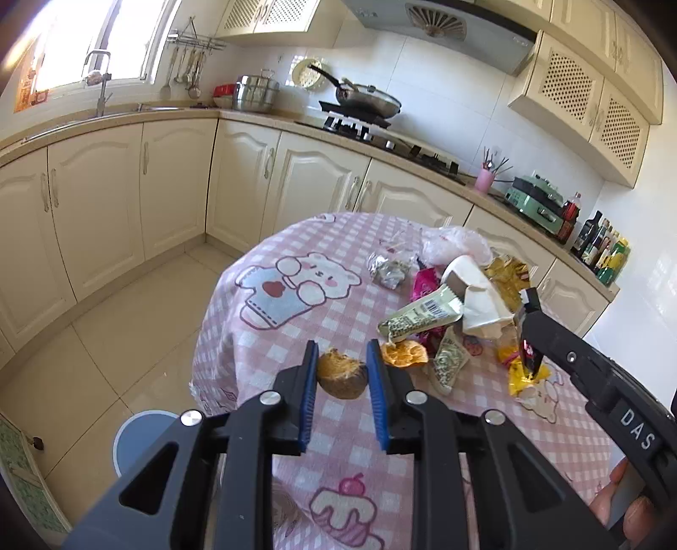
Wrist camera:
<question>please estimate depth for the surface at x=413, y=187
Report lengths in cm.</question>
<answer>88.0 centimetres</answer>
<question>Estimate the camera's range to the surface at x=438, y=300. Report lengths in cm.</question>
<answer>22.5 centimetres</answer>
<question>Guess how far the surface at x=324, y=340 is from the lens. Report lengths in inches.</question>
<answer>7.8 inches</answer>
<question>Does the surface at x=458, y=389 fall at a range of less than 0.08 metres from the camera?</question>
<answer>no</answer>
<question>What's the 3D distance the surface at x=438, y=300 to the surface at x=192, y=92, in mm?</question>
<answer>1927 millimetres</answer>
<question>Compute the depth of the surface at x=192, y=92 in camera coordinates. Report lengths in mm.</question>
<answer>1174 millimetres</answer>
